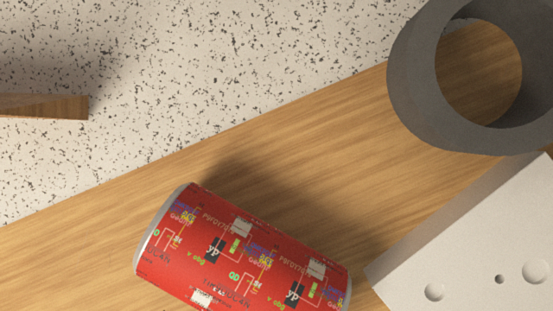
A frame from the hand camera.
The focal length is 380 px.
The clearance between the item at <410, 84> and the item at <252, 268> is 3.8 inches.
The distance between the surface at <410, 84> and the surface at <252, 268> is 5.4 inches.
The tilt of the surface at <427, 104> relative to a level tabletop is 0°.
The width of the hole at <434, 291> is 0.5 inches.
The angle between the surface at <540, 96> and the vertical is 0°.
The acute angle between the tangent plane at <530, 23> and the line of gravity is 0°.
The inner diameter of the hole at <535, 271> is 0.7 inches.
